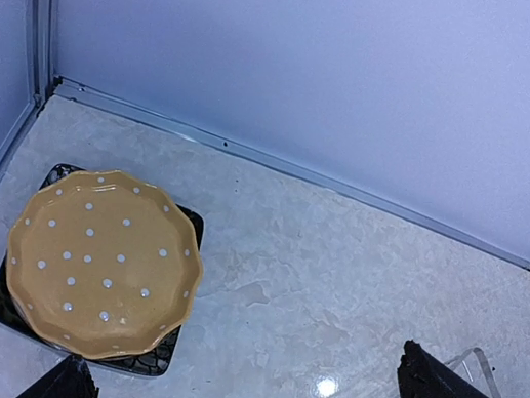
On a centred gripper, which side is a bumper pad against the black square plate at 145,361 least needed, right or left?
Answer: Right
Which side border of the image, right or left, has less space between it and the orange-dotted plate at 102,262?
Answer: Left
